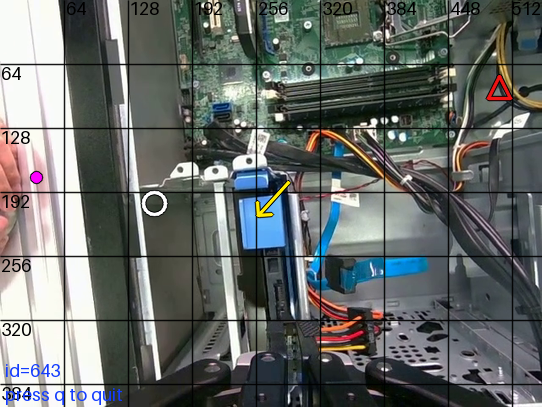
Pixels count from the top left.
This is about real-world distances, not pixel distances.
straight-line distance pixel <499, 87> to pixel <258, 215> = 0.24 meters
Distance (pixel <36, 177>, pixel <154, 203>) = 0.21 meters
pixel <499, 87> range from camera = 0.27 meters
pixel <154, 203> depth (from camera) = 0.23 meters
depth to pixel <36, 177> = 0.35 meters
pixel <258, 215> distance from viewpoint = 0.17 meters
